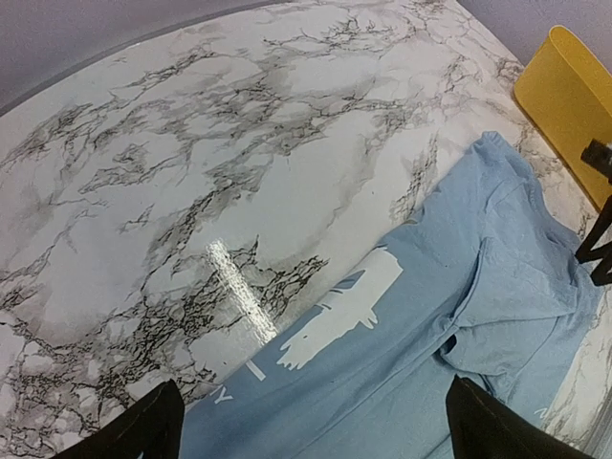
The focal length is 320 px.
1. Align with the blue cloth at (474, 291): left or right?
Right
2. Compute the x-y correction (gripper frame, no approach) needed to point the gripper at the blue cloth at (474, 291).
Right: 14.7 cm; down: 6.9 cm
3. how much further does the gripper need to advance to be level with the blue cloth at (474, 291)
15.9 cm
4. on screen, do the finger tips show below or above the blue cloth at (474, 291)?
Below
